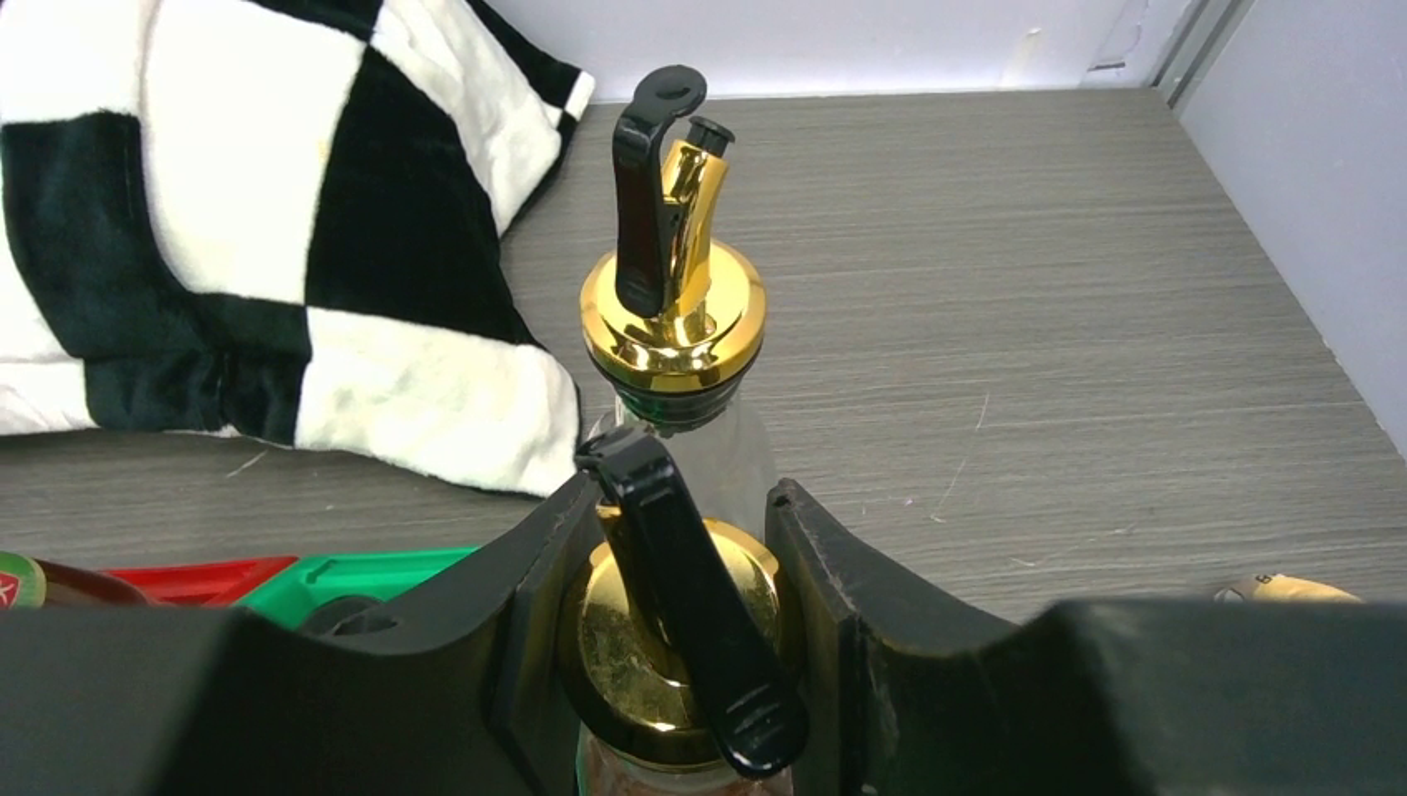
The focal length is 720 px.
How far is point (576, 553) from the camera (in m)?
0.111
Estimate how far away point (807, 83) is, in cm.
61.1
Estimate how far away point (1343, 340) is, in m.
0.482
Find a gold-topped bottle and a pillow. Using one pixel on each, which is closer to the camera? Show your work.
Gold-topped bottle: at (671, 291), depth ≈ 11.7 cm
Pillow: at (281, 158), depth ≈ 32.5 cm
Depths: 11.7 < 32.5
Closer: gold-topped bottle
